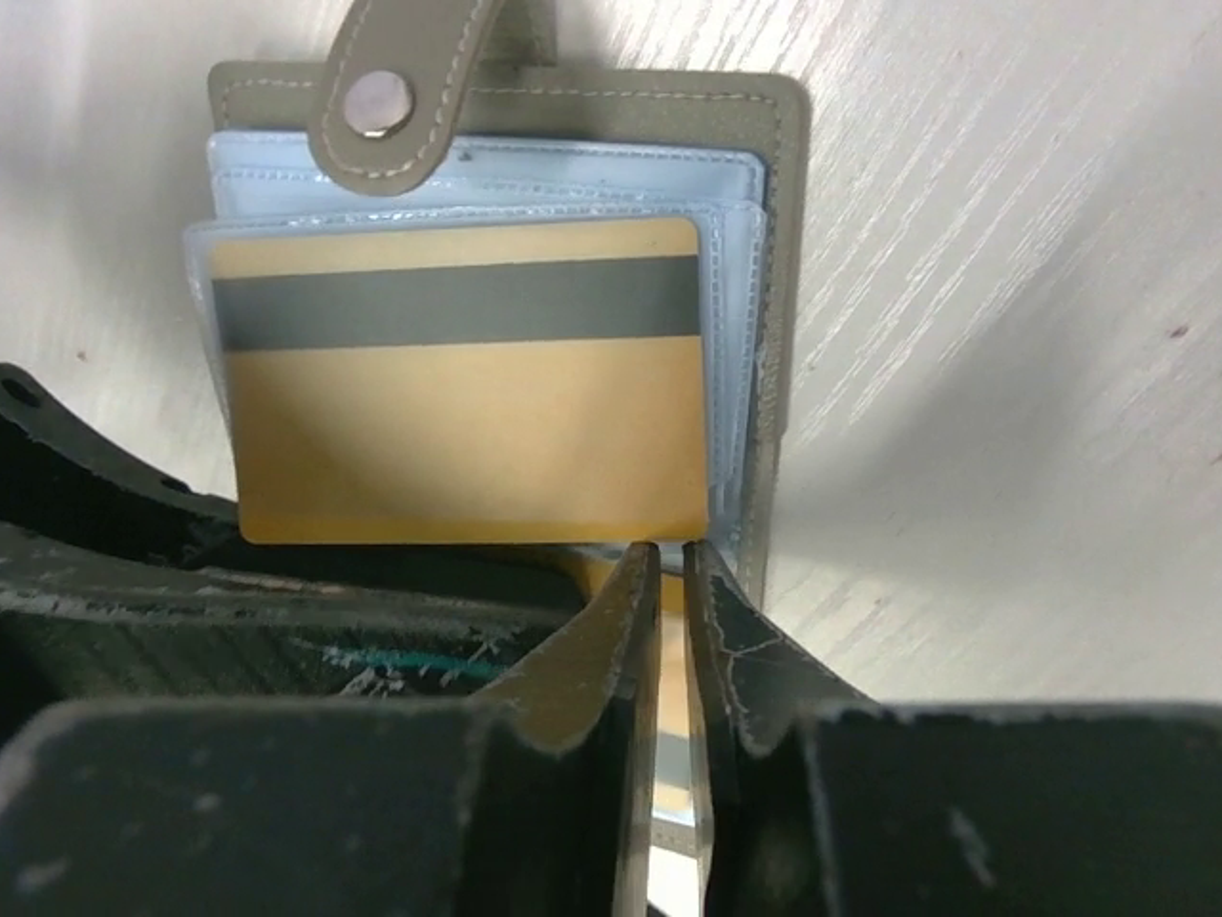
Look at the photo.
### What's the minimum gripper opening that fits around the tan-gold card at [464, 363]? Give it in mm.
51 millimetres

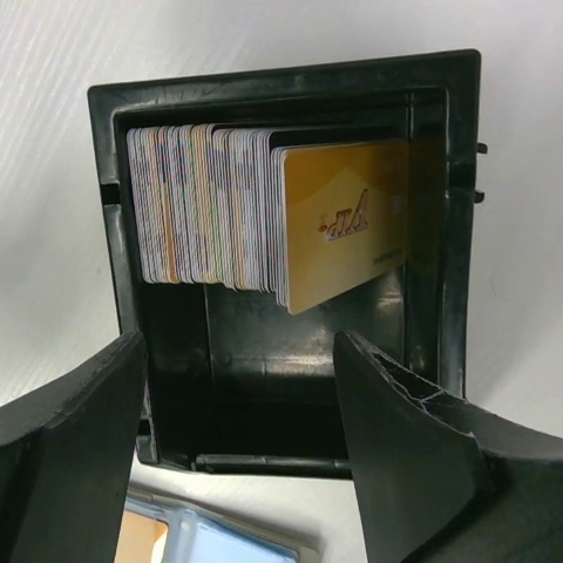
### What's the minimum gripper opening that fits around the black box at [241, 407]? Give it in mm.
120 millimetres

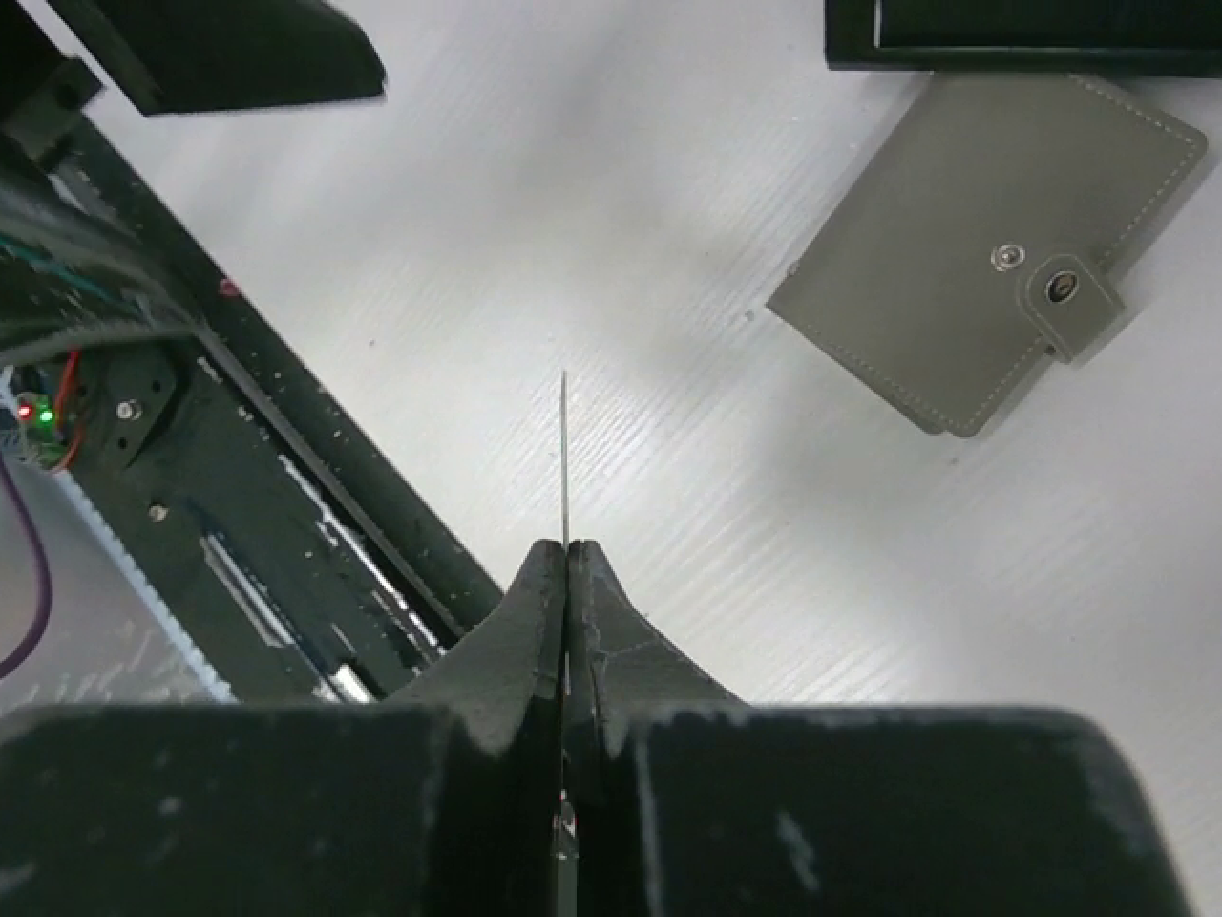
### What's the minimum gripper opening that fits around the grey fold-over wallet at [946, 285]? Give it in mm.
85 millimetres

